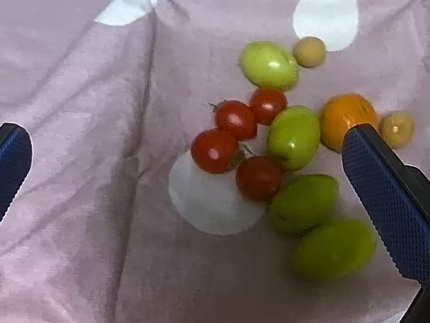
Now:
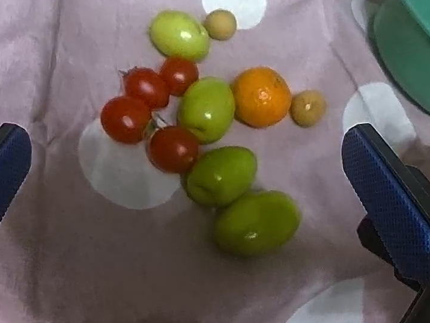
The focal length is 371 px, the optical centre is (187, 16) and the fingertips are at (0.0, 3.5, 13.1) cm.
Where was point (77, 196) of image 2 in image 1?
[163, 223]
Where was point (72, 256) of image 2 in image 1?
[154, 276]
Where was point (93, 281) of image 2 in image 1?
[172, 300]
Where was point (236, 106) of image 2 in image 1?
[322, 133]
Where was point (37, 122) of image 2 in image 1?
[129, 157]
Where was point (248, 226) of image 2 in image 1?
[324, 252]
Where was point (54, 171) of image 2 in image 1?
[144, 200]
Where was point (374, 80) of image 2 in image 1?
out of view
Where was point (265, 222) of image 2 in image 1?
[341, 249]
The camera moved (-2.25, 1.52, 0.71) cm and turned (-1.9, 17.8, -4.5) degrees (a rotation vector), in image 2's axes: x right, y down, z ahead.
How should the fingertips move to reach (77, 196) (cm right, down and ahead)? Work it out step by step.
In image 1: (163, 223)
Lens distortion: too large to triangulate
Depth ≈ 17.4 cm
Right of the camera ≈ -5.8 cm
Down from the camera ≈ 9.5 cm
Offset = (right, down, depth) − fingertips = (-5.8, 9.5, 17.4) − (0.0, 3.5, 13.1) = (-5.8, 6.0, 4.3) cm
If I closed now, would that point be between the fingertips? no
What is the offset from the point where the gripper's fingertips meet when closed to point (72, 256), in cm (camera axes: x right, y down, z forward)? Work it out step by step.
In image 1: (154, 276)
Lens distortion: too large to triangulate
Depth ≈ 14.7 cm
Right of the camera ≈ -5.6 cm
Down from the camera ≈ 11.7 cm
Offset = (right, down, depth) − fingertips = (-5.6, 11.7, 14.7) − (0.0, 3.5, 13.1) = (-5.6, 8.2, 1.6) cm
If I closed now, would that point be between the fingertips? no
